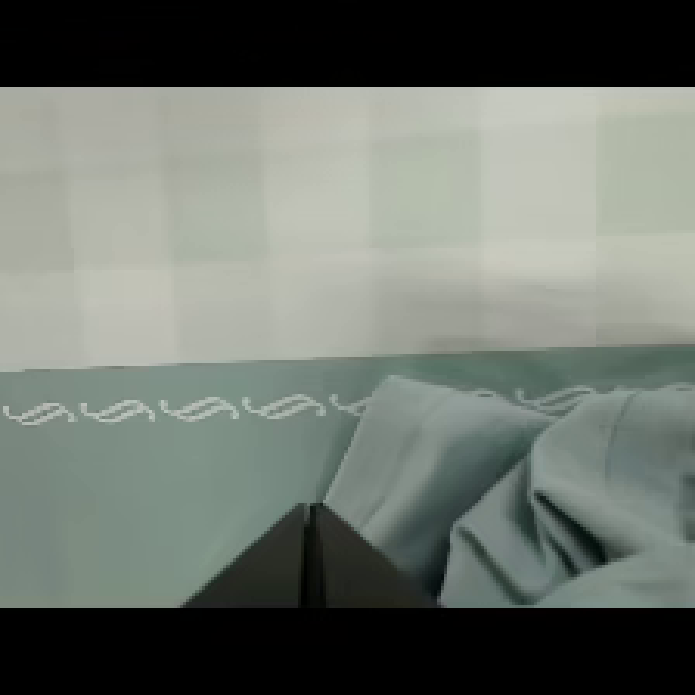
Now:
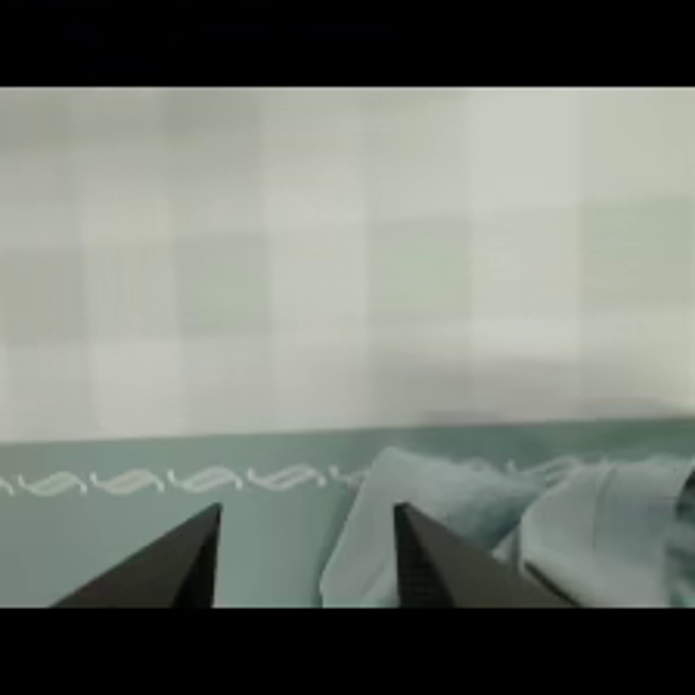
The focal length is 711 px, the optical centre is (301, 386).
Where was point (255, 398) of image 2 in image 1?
[252, 324]
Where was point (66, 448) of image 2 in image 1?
[54, 376]
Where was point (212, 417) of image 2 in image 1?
[206, 344]
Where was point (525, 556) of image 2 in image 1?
[535, 486]
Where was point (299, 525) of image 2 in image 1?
[297, 456]
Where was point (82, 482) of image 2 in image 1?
[70, 412]
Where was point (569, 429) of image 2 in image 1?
[582, 357]
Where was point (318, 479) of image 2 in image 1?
[317, 408]
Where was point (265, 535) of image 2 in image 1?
[262, 466]
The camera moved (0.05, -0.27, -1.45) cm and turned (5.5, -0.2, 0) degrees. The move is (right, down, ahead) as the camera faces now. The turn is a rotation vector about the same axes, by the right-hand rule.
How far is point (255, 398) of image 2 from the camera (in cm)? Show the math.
Match in image 1: (252, 324)
Lens distortion: small
Without the rotation = (252, 324) rotated by (-5.5, 0.2, 0) degrees = (255, 392)
Parallax in y = 392 − 398 = -6 px, too small to triangulate
Depth ≈ 30.1 cm
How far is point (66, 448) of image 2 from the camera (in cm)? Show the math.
Match in image 1: (54, 376)
Lens distortion: small
Without the rotation = (54, 376) rotated by (-5.5, 0.2, 0) degrees = (56, 444)
Parallax in x = 56 − 66 = -10 px
Pixels from centre = 56 − 301 = -245 px
Depth = (focal length × move right − pixels from centre × move ahead) ÷ parallax = (711 × 0.05 − (-245) × (-1.45)) ÷ (-10) = (35.55 − 355.25) ÷ (-10) = -319.7 ÷ (-10) = 32.0 cm
